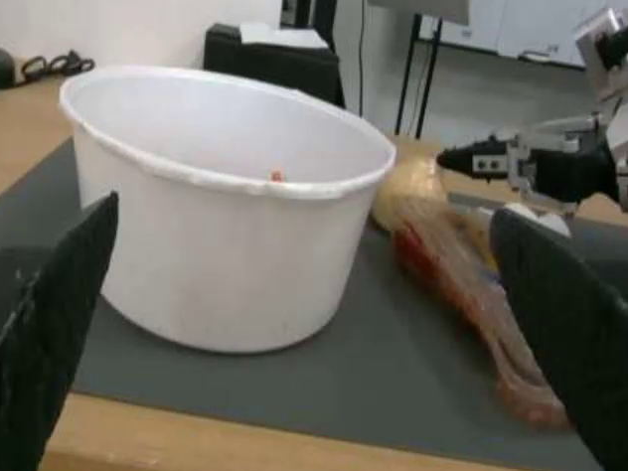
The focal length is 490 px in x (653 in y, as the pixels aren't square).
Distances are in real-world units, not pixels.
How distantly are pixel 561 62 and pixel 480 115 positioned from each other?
0.484 m

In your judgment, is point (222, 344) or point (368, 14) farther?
point (368, 14)

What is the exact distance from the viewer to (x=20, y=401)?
0.262 ft

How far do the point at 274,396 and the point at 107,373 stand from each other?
0.091 meters

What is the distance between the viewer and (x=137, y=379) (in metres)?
0.252

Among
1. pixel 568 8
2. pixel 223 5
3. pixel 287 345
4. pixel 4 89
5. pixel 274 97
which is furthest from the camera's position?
pixel 568 8

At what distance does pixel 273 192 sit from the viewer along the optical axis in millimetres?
234

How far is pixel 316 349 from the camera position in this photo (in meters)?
0.307

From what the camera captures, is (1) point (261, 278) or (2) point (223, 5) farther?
(2) point (223, 5)

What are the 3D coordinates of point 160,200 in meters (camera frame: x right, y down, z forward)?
(-0.078, -0.014, 0.237)

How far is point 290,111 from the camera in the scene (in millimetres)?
420

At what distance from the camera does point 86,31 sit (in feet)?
2.525

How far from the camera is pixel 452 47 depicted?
9.355 feet

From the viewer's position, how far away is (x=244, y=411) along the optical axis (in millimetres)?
253

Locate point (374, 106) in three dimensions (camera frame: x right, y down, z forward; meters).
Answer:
(0.368, -0.610, 3.072)

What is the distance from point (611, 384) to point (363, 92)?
303.8 cm

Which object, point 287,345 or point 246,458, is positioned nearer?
point 246,458

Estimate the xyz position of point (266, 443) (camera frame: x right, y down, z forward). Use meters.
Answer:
(-0.024, 0.079, 0.243)

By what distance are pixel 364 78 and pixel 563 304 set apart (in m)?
3.021

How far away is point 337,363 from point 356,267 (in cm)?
11.3

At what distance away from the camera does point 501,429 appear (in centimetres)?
28.6

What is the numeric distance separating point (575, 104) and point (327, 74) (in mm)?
2935

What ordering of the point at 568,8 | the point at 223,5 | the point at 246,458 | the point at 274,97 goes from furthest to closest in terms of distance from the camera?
the point at 568,8 → the point at 223,5 → the point at 274,97 → the point at 246,458
